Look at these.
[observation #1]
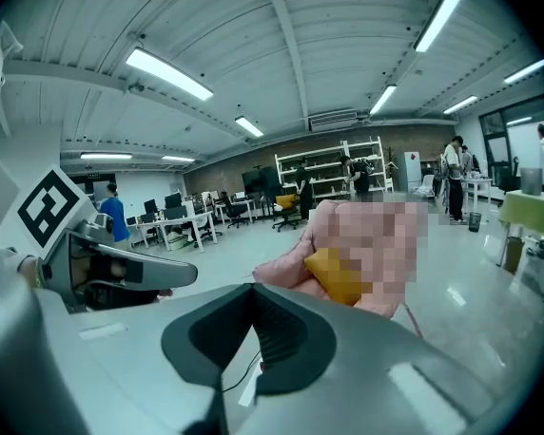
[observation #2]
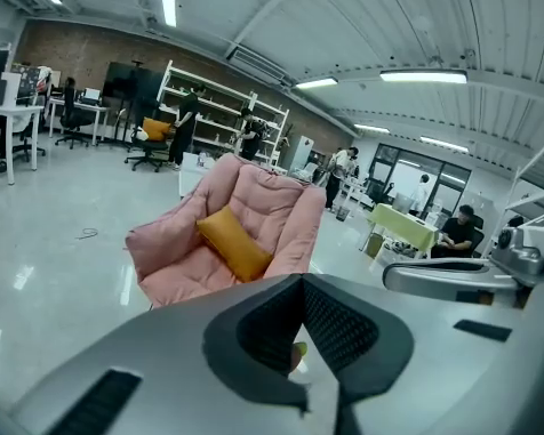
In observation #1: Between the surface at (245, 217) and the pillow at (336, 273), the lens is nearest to the pillow at (336, 273).
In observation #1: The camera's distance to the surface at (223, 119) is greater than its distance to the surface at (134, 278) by 2.86 meters.
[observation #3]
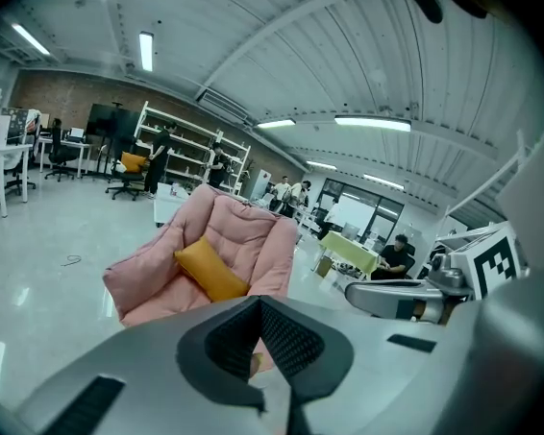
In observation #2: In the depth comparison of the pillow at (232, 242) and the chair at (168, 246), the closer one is the chair.
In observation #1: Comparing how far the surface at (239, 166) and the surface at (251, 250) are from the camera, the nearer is the surface at (251, 250).
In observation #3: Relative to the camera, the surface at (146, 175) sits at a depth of 2.24 meters.
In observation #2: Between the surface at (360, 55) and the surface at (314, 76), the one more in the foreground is the surface at (360, 55).
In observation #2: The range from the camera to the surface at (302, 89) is 4.13 meters.
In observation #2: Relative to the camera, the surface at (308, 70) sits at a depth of 3.02 meters.
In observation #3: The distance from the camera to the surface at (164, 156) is 2.29 meters.
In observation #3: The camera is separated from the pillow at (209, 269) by 0.56 meters.
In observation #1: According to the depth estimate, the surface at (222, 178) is 5.06 meters from the camera.
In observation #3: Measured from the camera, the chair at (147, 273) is 0.38 meters away.
